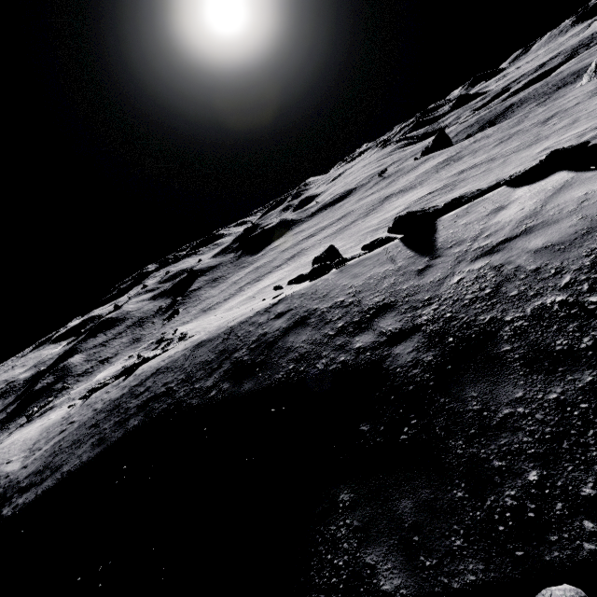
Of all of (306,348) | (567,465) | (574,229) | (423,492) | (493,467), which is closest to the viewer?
(567,465)

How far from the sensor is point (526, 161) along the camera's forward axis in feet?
128

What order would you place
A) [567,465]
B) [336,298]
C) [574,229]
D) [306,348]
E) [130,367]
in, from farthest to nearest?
[130,367] → [336,298] → [306,348] → [574,229] → [567,465]

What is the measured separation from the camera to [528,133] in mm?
54656

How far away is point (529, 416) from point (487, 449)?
0.51m

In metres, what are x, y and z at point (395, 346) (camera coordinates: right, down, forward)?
(1.55, 0.77, 4.76)

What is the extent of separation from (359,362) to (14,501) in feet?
42.8

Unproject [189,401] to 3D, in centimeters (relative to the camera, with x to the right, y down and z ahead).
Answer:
(-275, 261, 757)

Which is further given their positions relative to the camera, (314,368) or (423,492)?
(314,368)

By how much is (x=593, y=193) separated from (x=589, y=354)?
3.21 metres

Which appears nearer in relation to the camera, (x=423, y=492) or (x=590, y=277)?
(x=423, y=492)

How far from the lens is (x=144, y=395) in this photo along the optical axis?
10039 millimetres

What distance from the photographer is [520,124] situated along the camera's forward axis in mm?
66438

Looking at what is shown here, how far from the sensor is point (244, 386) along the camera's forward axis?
655 centimetres

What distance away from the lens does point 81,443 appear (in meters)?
10.3

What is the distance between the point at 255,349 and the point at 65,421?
13876 mm

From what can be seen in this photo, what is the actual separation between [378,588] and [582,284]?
395 cm

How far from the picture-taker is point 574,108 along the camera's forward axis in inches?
2087

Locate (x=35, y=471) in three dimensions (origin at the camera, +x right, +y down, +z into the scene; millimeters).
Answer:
(-9732, 6413, 11062)

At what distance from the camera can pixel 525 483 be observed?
8.46 feet

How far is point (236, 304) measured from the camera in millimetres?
50594

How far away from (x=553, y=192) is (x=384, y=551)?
6423 millimetres

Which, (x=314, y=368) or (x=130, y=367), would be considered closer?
(x=314, y=368)
